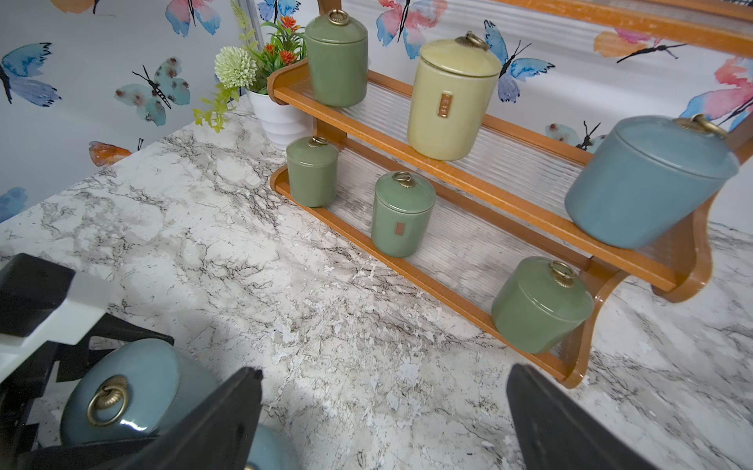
Is the cream-yellow canister seen at (459, 65) less broad than 5 inches?
Options: No | Yes
Yes
So to get the sage green canister seen at (335, 33) to the flower pot seen at (286, 123), are we moving it closer to the camera or farther from the camera?
Options: closer | farther
farther
For the flower pot seen at (286, 123) to reach the cream-yellow canister seen at (459, 65), which depth direction relative to the camera is needed: farther or closer?
Options: farther | closer
closer
To move the pale blue canister seen at (662, 162) onto the spot where the cream-yellow canister seen at (459, 65) is, which way and how far in camera left/right, up/down and forward/back?
Options: 4.8 inches right, 3.6 inches down and 2.0 inches forward | 4.8 inches left, 3.6 inches up and 2.0 inches forward | 4.8 inches left, 3.6 inches down and 2.0 inches forward | 4.8 inches right, 3.6 inches up and 2.0 inches forward
4.8 inches left, 3.6 inches up and 2.0 inches forward
Picture-wise, does getting the sage green canister seen at (335, 33) to the pale blue canister seen at (662, 162) require moving it down or up?
Options: up | down
down
The flower pot seen at (286, 123): which way does the pale blue canister seen at (662, 162) have to move to get there, right or left?
Options: left | right
left
In the photo, does the cream-yellow canister seen at (459, 65) lie right or left of the sage green canister seen at (335, 33)?
Options: left | right
right
The sage green canister seen at (335, 33) doesn't move. Which direction in the frame, up or down, does the flower pot seen at (286, 123) have to travel to reach it?
Options: down | up
up
